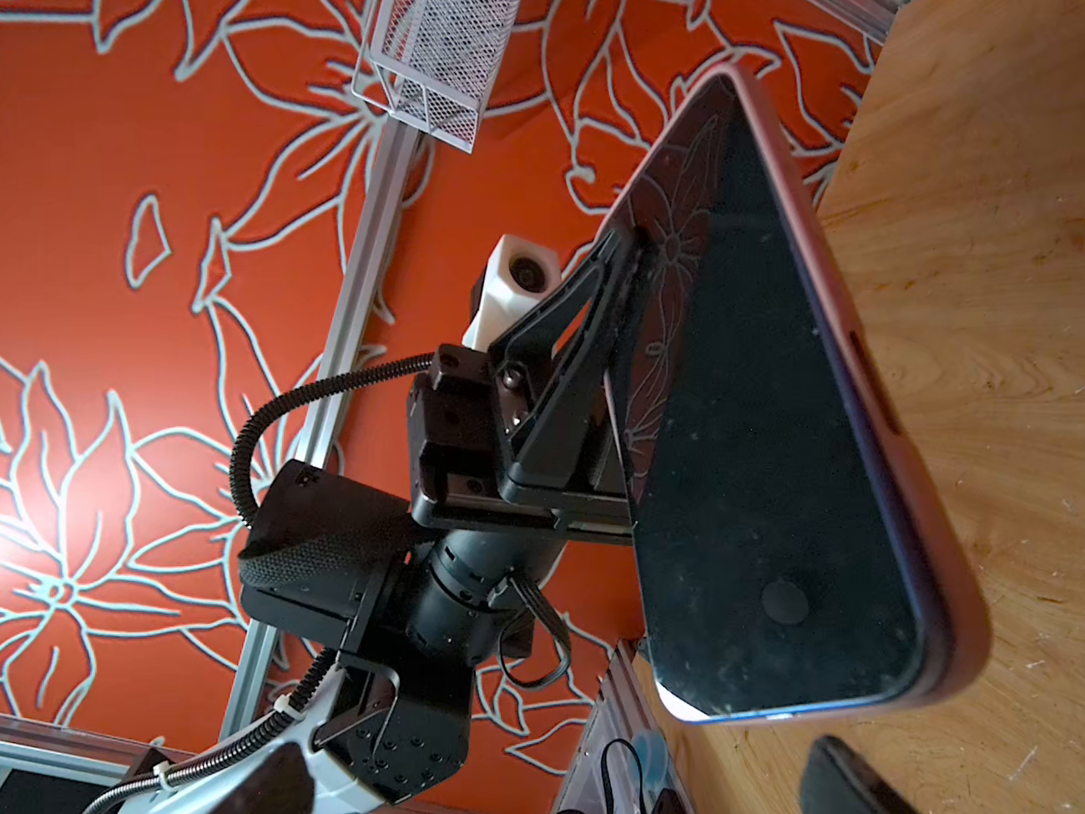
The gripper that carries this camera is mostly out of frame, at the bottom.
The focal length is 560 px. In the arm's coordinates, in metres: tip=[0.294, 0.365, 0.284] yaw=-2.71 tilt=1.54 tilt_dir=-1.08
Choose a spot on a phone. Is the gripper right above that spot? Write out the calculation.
Phone: pixel (809, 592)
Spot straight below the gripper: right of the picture
Error right in the picture ≈ 0.030 m, ignoring height (the point only appears left of the landing spot because of the viewpoint)
Error up in the picture ≈ 0.027 m
Picture right, in the arm's axes = (cos(yaw), sin(yaw)) = (cos(-2.71), sin(-2.71)) = (-0.908, -0.418)
Picture up, in the arm's axes = (-sin(yaw), cos(yaw)) = (0.418, -0.908)
Move = error right * picture right + error up * picture up = 0.030 * (-0.908, -0.418) + 0.027 * (0.418, -0.908) = (-0.016, -0.037) m
New position = tip + move = (0.294, 0.365) + (-0.016, -0.037) = (0.278, 0.328) m
Length of the move = sqrt((-0.016)^2 + (-0.037)^2) = 0.040 m
Lined up (within 0.02 m)? 0.040 >= 0.02, so no
